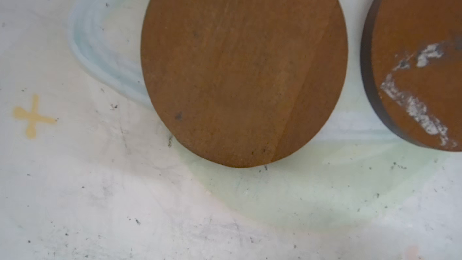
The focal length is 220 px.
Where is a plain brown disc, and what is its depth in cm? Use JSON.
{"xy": [242, 65], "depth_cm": 11.8}
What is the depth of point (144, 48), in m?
0.115
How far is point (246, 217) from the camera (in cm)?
13.9
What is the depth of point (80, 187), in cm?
13.4
